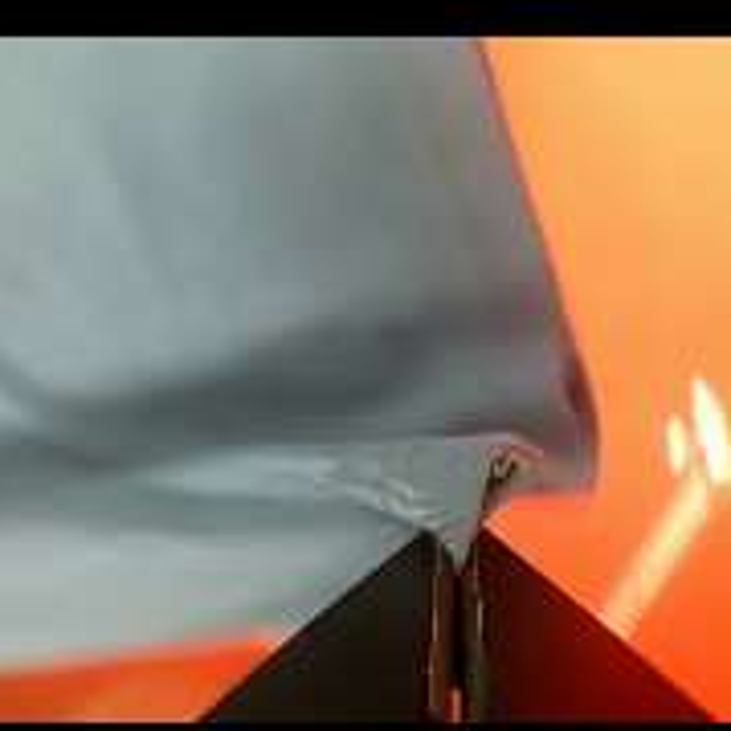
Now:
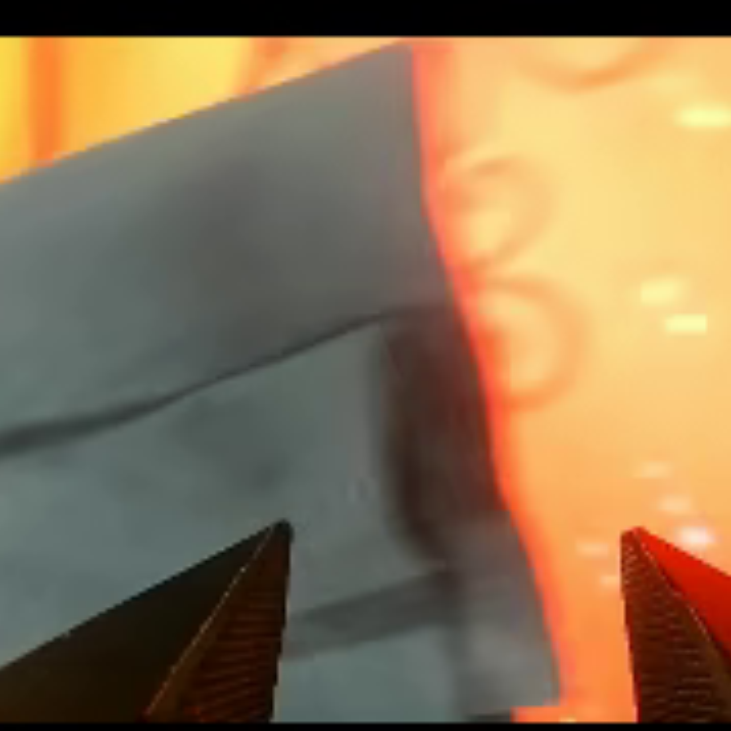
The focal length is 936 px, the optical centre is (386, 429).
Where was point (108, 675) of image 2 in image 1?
on the gripper
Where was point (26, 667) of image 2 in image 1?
on the gripper
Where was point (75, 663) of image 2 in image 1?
on the gripper
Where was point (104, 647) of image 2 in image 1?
on the gripper
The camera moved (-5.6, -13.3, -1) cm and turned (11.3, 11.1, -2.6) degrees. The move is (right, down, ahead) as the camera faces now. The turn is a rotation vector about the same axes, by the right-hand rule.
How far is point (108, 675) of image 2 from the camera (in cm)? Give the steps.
Match in image 1: it moves with the camera, so can't triangulate
Depth by eye ≈ 11.7 cm
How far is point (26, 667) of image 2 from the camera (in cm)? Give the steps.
Match in image 1: it moves with the camera, so can't triangulate
Depth by eye ≈ 11.6 cm
